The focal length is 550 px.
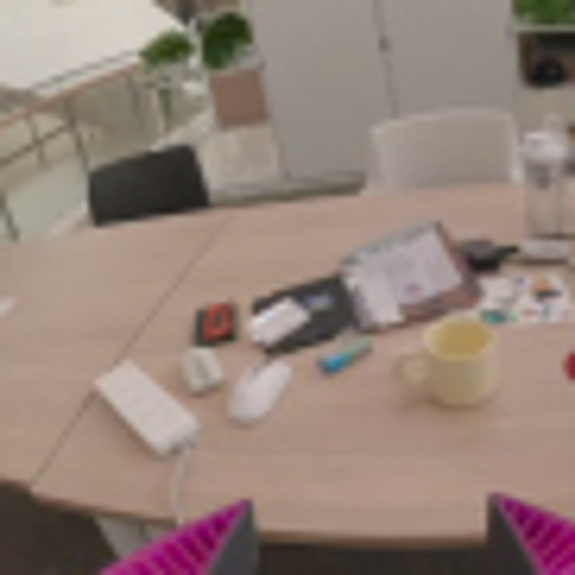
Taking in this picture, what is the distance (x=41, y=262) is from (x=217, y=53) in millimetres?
2496

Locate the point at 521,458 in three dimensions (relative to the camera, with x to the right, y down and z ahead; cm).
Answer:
(26.8, 20.1, 58.2)

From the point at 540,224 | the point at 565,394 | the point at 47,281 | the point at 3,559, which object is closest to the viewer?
the point at 565,394

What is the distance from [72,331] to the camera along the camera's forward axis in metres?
1.140

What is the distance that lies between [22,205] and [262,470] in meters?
4.060

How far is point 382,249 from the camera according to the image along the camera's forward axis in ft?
3.483

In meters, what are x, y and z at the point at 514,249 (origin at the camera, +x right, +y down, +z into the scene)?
(0.430, -0.074, 0.988)

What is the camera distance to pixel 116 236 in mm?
1618

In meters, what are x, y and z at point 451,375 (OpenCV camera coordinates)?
(0.204, 0.112, 0.666)

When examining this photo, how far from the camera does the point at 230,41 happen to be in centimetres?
351.0

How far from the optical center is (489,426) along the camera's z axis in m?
0.639

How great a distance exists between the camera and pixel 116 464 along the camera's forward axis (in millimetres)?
738

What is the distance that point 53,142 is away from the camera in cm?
435.5

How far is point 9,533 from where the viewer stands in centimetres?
206.1

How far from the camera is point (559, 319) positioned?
0.786 meters

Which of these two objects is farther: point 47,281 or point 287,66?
point 287,66

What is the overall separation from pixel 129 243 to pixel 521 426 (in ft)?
3.991

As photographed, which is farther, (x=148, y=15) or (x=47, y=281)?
(x=148, y=15)

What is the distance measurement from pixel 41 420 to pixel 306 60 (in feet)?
9.682

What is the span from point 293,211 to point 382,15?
220.4 centimetres

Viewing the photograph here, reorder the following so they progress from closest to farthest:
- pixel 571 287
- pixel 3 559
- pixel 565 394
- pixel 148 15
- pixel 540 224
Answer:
1. pixel 565 394
2. pixel 571 287
3. pixel 540 224
4. pixel 3 559
5. pixel 148 15

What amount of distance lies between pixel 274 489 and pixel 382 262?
1.726 feet

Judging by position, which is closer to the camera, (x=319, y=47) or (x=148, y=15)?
(x=319, y=47)
